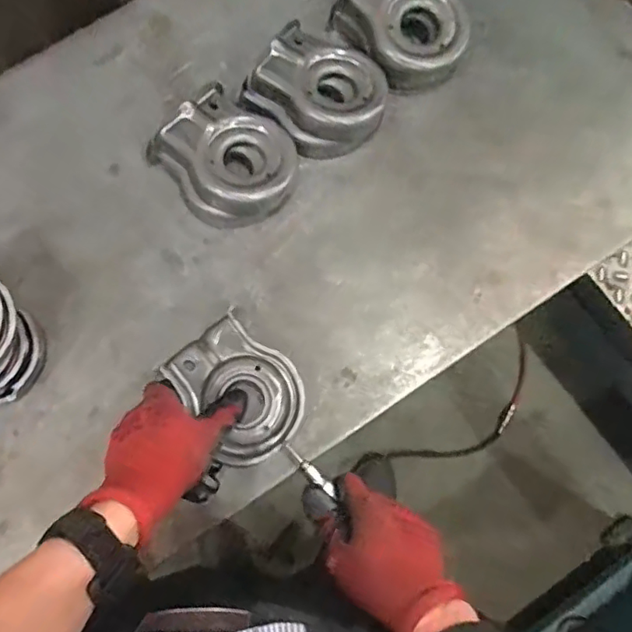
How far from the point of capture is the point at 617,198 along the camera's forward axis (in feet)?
1.812

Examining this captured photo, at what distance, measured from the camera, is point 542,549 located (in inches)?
47.55

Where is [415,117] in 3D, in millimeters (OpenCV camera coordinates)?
(101, -202, 579)

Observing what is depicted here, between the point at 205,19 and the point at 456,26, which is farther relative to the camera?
the point at 205,19

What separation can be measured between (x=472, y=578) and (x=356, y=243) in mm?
930

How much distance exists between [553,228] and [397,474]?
779mm

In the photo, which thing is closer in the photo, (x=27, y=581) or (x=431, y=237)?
(x=27, y=581)

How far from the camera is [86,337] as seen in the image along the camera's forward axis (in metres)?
0.532

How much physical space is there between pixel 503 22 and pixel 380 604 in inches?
22.66

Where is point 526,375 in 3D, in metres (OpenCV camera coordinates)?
(0.461, 0.130, 1.246)

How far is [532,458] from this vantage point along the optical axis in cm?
123.4

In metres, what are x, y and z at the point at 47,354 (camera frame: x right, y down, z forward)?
(-0.247, 0.035, 0.523)

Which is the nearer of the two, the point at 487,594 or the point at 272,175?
the point at 272,175

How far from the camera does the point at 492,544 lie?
120.3 cm

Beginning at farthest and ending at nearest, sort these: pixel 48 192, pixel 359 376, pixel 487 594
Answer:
1. pixel 487 594
2. pixel 48 192
3. pixel 359 376

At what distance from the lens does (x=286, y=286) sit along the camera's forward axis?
539mm

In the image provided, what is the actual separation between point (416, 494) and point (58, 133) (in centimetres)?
95.0

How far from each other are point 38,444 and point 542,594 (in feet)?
3.578

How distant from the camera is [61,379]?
20.43 inches

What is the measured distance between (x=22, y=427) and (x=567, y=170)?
22.69 inches

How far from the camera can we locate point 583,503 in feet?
3.983

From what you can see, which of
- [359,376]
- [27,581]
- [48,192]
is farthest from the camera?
[48,192]

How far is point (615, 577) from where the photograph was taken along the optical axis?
104.4 cm
